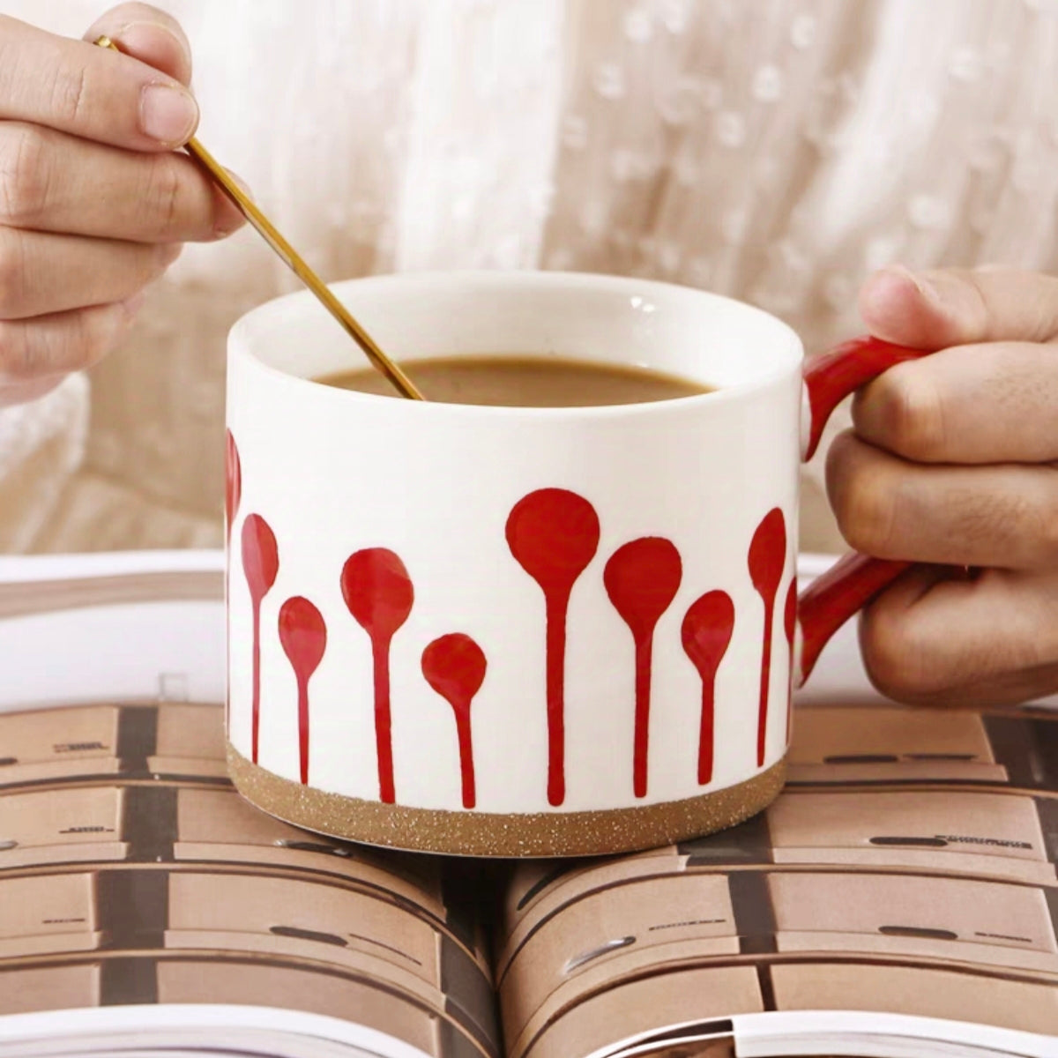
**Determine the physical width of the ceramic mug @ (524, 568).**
around 3.5 inches

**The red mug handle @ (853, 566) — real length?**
around 2.3 inches

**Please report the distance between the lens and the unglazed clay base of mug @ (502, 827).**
around 14.6 inches

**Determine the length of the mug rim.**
around 3.6 inches

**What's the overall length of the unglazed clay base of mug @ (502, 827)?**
around 3.1 inches

